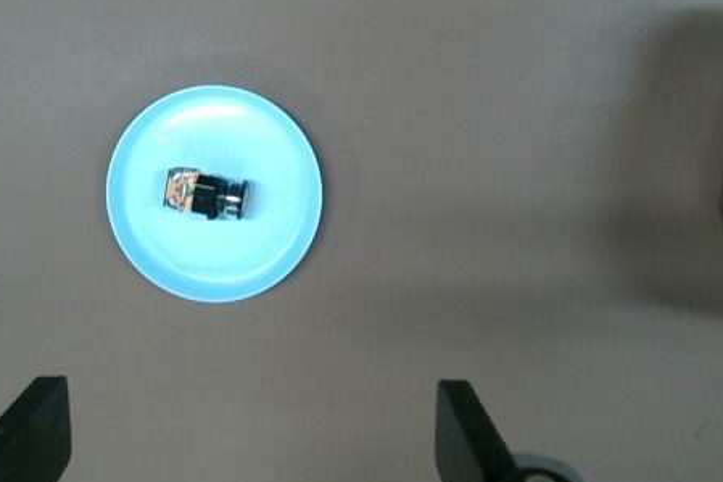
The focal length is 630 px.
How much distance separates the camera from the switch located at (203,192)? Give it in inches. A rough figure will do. 20
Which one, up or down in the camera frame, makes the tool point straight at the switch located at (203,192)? up
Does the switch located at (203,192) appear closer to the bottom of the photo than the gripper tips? no
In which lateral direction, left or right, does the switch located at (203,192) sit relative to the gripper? left
